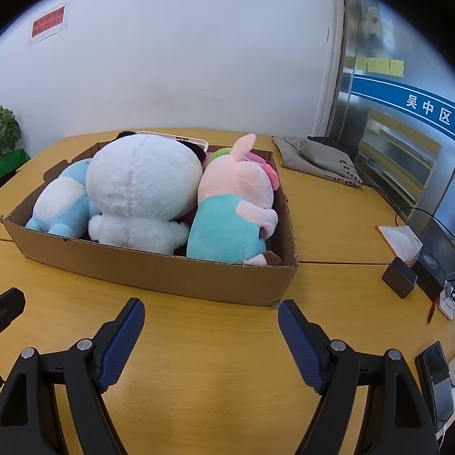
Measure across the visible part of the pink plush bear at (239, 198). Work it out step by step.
Actual span ≈ 9.2 cm
Opposite edges: (197, 195), (273, 201)
Apparent span = sqrt((273 - 197)^2 + (201 - 195)^2) = 76 px
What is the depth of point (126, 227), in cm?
24.5
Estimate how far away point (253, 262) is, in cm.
21.1
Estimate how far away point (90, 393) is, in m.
0.046
